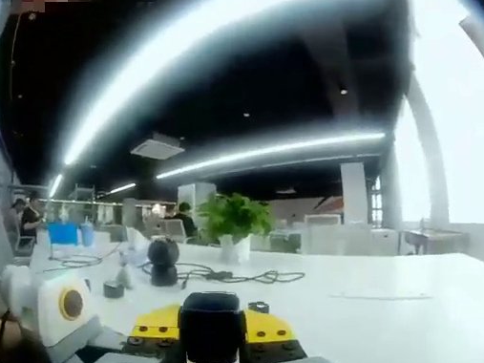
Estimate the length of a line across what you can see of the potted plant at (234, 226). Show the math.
True span ≈ 28.8 cm
Opposite edges: (207, 235), (270, 216)
Span in pixels = √((270 - 207)² + (235 - 216)²) = 66 px
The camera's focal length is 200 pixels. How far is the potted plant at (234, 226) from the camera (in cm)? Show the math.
Distance = focal length · true span / span in pixels = 200 · 28.8 / 66 = 87.3 cm
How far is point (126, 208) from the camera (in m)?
5.00
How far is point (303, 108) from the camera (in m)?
2.57
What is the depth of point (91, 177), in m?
4.59
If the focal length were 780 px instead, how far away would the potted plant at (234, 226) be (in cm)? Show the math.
Distance = focal length · true span / span in pixels = 780 · 28.8 / 66 = 340.4 cm
